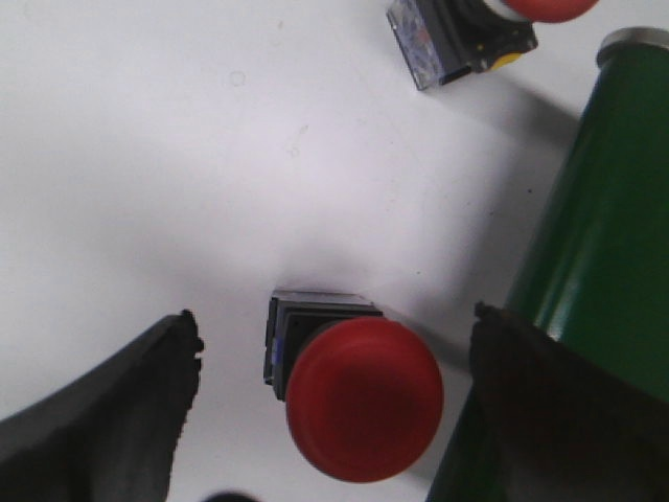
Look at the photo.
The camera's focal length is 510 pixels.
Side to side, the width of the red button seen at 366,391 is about 1.5 in.
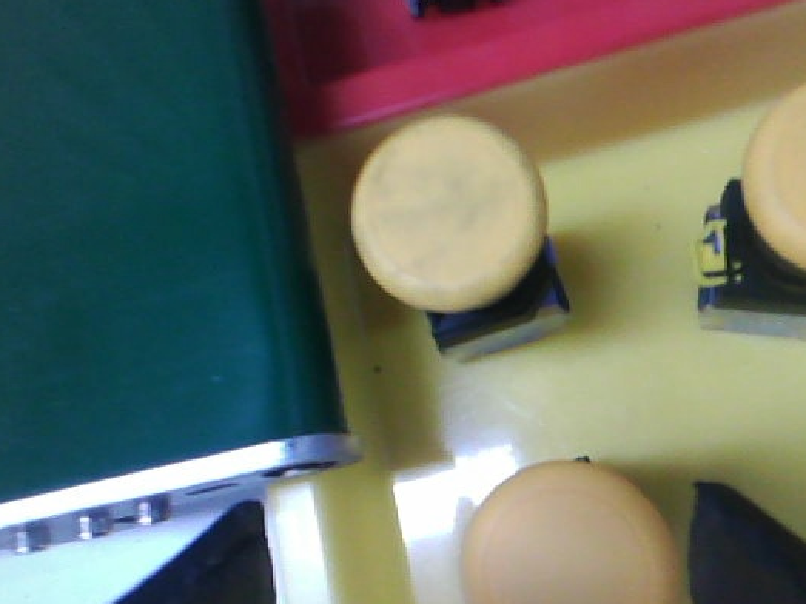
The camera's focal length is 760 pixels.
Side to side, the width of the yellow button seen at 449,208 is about 1.5 in.
